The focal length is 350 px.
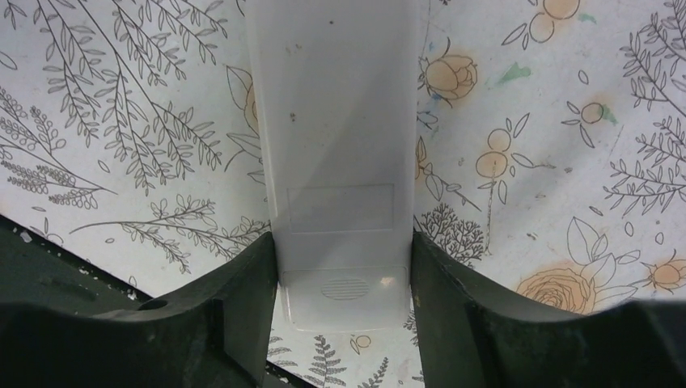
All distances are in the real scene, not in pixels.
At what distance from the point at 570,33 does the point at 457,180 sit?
0.066 m

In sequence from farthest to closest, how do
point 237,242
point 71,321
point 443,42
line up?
point 237,242, point 443,42, point 71,321

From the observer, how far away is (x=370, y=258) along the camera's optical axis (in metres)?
0.135

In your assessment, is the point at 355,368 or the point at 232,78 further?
the point at 355,368

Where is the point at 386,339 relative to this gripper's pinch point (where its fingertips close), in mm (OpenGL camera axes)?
(20, -51, -21)

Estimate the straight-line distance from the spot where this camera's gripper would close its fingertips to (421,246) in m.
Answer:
0.038

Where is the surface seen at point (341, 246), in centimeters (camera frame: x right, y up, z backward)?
(-0.2, -1.8, -13.2)

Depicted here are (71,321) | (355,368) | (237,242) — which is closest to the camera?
(71,321)

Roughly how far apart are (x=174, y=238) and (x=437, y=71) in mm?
128

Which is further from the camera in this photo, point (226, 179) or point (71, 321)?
point (226, 179)

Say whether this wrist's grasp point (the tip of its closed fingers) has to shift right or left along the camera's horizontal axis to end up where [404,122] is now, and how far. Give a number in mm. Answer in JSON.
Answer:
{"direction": "right", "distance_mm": 20}

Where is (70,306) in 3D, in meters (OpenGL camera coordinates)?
(-0.129, -0.051, -0.162)

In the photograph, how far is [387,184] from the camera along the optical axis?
124 millimetres

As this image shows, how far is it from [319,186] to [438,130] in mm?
52

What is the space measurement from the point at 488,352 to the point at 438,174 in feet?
0.289

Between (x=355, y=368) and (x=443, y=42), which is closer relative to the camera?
(x=443, y=42)

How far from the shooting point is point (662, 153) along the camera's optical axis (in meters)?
0.140

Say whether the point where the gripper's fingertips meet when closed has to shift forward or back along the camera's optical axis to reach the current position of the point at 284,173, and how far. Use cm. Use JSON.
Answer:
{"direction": "back", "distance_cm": 2.8}

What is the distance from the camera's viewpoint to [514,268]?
15.8cm

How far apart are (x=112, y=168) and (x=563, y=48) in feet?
0.588

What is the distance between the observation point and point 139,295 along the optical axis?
0.161 metres

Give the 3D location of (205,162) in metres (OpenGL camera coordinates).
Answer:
(-0.056, 0.014, -0.139)

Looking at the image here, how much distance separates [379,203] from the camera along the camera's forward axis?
0.126m

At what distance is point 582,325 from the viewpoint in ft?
0.138

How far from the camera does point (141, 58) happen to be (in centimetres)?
12.6

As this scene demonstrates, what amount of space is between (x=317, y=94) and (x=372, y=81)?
0.018 meters

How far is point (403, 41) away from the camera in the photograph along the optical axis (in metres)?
0.108
